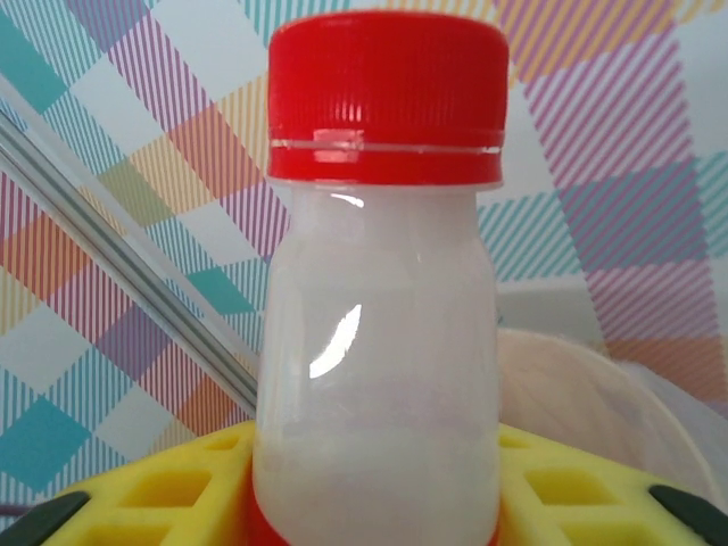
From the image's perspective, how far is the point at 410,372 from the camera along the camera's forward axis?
6.4 centimetres

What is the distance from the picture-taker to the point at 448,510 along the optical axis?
65 millimetres

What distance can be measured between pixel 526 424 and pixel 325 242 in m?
0.328

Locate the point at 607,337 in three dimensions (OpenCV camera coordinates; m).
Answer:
(0.237, 0.060, 0.422)

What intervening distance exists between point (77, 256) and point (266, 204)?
34.1 cm

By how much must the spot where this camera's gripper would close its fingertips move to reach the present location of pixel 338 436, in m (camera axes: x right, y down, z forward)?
(-0.004, -0.012, -0.028)

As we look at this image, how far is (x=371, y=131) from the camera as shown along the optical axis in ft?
0.196

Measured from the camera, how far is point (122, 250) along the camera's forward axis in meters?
0.665

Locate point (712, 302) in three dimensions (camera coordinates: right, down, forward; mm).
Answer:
(284, 22, 355)

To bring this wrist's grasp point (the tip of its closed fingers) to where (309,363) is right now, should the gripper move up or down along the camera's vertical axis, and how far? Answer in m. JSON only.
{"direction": "up", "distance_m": 0.022}

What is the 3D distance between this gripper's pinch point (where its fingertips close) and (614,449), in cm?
28.0

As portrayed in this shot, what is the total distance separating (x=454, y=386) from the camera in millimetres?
66

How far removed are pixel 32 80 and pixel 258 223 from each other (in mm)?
302

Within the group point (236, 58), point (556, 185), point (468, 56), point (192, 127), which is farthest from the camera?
point (192, 127)

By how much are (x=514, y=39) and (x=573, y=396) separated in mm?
241

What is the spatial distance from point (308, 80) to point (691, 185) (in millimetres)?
339

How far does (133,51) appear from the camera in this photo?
418mm

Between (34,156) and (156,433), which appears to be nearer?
(34,156)

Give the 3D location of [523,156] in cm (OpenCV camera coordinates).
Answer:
(12.5, -9.0, 33.8)

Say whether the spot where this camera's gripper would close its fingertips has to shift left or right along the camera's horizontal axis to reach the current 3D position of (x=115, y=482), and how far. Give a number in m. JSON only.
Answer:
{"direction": "left", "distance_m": 0.038}

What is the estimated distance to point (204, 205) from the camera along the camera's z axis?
20.91 inches

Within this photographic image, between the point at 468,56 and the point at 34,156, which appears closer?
the point at 468,56

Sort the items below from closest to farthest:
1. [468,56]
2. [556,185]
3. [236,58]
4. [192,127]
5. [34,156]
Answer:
1. [468,56]
2. [556,185]
3. [236,58]
4. [192,127]
5. [34,156]

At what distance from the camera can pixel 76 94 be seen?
0.489 meters

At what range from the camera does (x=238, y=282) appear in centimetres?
61.8
